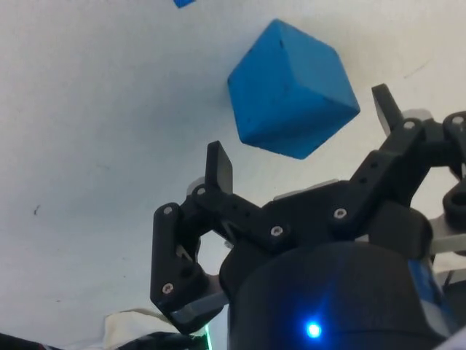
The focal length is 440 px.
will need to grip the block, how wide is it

about 67 millimetres

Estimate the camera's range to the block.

about 215 millimetres

